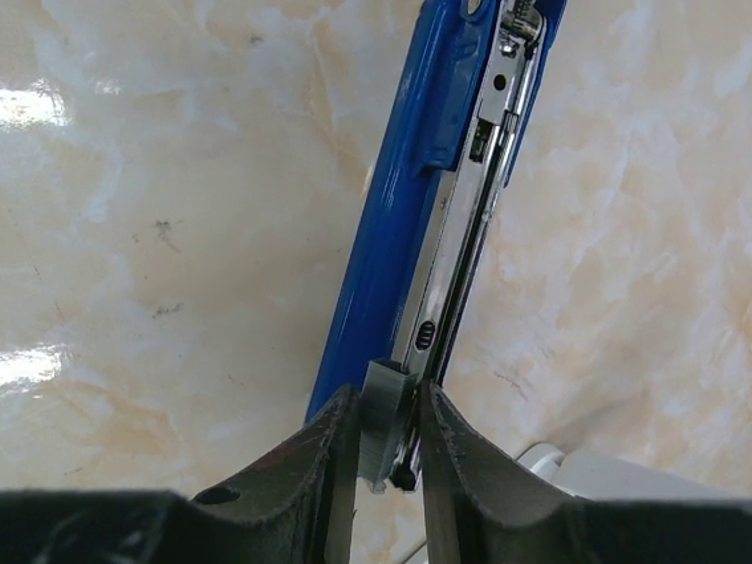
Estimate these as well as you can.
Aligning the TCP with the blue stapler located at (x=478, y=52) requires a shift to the right.
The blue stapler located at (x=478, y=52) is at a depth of 13 cm.
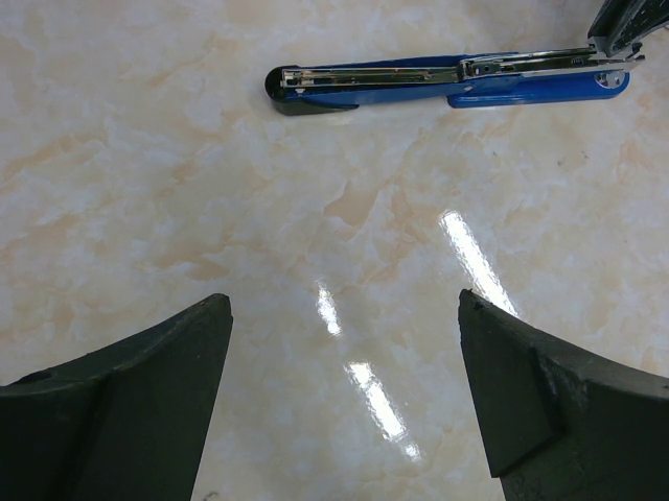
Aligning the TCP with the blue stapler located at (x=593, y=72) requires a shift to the right.
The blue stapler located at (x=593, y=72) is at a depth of 31 cm.
